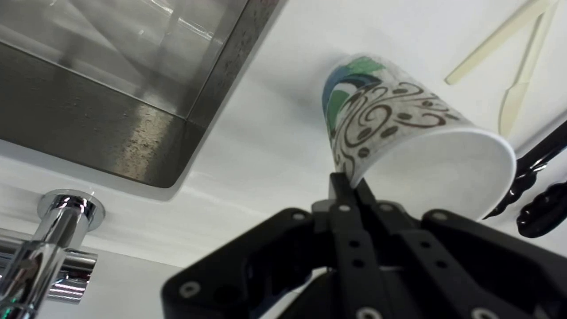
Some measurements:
Distance of the spot at column 475, row 72 from the lens (cm)? Roughly is fine.
27 cm.
Ranking the white paper cup at column 390, row 106 and the spot at column 554, row 164 by distance from the camera, which comes out farther?
The spot at column 554, row 164.
Tell me the distance from the viewpoint to the spot at column 459, row 213. I need it in cm. Roughly is fine.
18 cm.
Report the depth value at the spot at column 145, row 292. I need it in cm. Roughly is fine.
34 cm.
